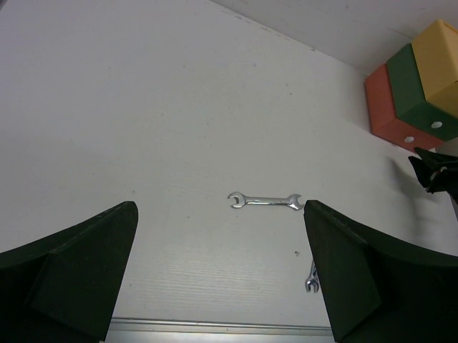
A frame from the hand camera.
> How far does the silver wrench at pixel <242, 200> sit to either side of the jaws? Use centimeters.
right: 2.5 centimeters
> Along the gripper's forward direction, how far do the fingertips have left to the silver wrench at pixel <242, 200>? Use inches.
7.6 inches
